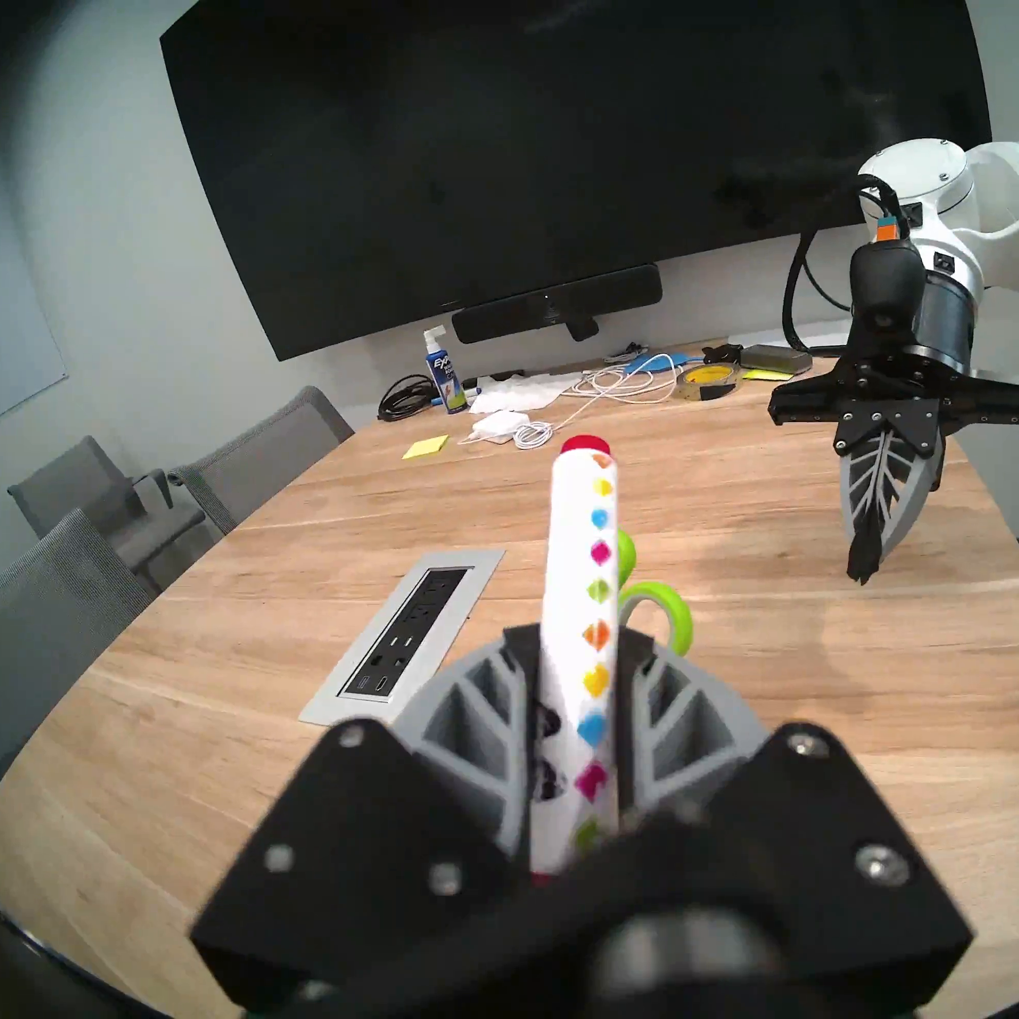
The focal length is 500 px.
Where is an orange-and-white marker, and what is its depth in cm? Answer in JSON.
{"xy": [573, 797], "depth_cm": 9.1}
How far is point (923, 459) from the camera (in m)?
0.23
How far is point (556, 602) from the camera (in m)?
0.11
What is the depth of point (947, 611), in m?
0.35
